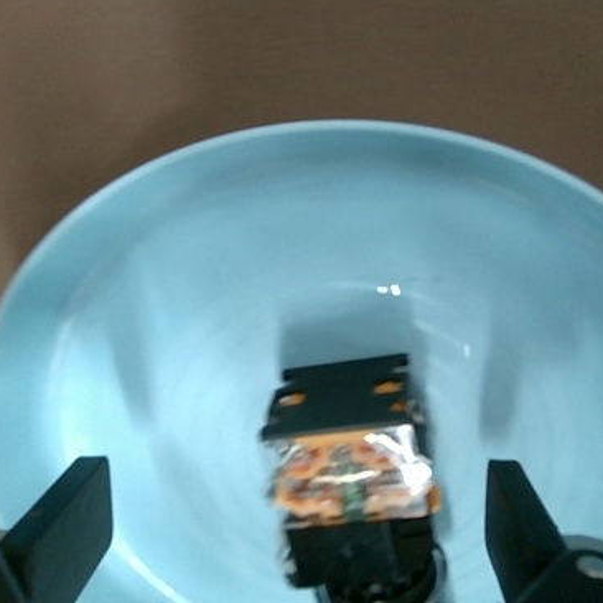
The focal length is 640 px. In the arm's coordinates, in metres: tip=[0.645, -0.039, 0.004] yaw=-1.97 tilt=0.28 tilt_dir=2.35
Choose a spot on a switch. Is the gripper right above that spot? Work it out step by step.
Switch: pixel (350, 485)
Going straight down, the gripper lands at: (299, 495)
Gap right in the picture ≈ 0.015 m
Gap up in the picture ≈ 0.021 m
Picture right, in the arm's axes = (cos(yaw), sin(yaw)) = (cos(-1.97), sin(-1.97)) = (-0.389, -0.921)
Picture up, in the arm's axes = (-sin(yaw), cos(yaw)) = (0.921, -0.389)
Move = gap right × picture right + gap up × picture up = 0.015 × (-0.389, -0.921) + 0.021 × (0.921, -0.389) = (0.014, -0.022) m
Goal = tip + move = (0.645, -0.039) + (0.014, -0.022) = (0.659, -0.061) m
Length of the move = √(0.014² + (-0.022)²) = 0.026 m
Lined up (within 0.02 m)? 0.026 ≥ 0.02, so no
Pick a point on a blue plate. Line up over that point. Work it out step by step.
Blue plate: pixel (582, 299)
Going straight down, the gripper lands at: (299, 495)
Gap right in the picture ≈ 0.065 m
Gap up in the picture ≈ 0.055 m
Picture right, in the arm's axes = (cos(yaw), sin(yaw)) = (cos(-1.97), sin(-1.97)) = (-0.389, -0.921)
Picture up, in the arm's axes = (-sin(yaw), cos(yaw)) = (0.921, -0.389)
Move = gap right × picture right + gap up × picture up = 0.065 × (-0.389, -0.921) + 0.055 × (0.921, -0.389) = (0.025, -0.081) m
Goal = tip + move = (0.645, -0.039) + (0.025, -0.081) = (0.670, -0.120) m
Length of the move = √(0.025² + (-0.081)²) = 0.085 m
Lined up to begin with (within 0.02 m)? 0.085 ≥ 0.02, so no
